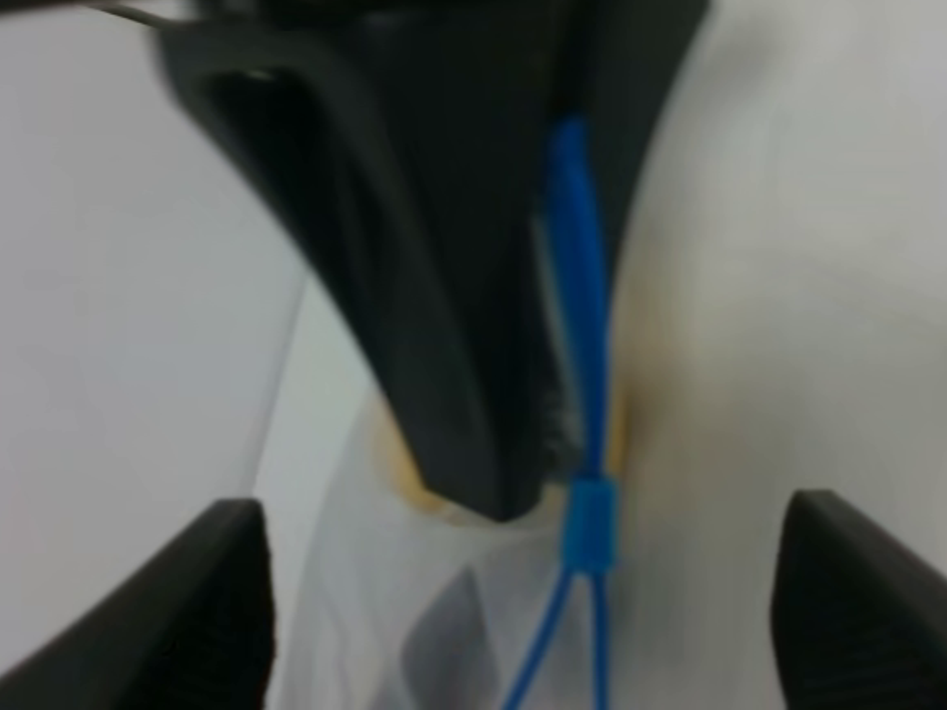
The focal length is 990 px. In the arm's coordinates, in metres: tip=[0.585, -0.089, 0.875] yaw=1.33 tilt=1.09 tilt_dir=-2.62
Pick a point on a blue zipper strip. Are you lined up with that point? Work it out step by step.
Blue zipper strip: at (577, 284)
Spot straight below the gripper: (551, 566)
Offset right in the picture ≈ 0.012 m
Offset up in the picture ≈ 0.034 m
Picture right, in the arm's axes = (cos(yaw), sin(yaw)) = (cos(1.33), sin(1.33)) = (0.238, 0.971)
Picture up, in the arm's axes = (-sin(yaw), cos(yaw)) = (-0.971, 0.238)
Move = offset right × picture right + offset up × picture up = 0.012 × (0.238, 0.971) + 0.034 × (-0.971, 0.238) = (-0.030, 0.020) m
Goal = tip + move = (0.585, -0.089) + (-0.030, 0.020) = (0.555, -0.069) m
Distance to move = √((-0.030)² + 0.020²) = 0.036 m
Lined up (within 0.02 m)? 0.036 ≥ 0.02, so no
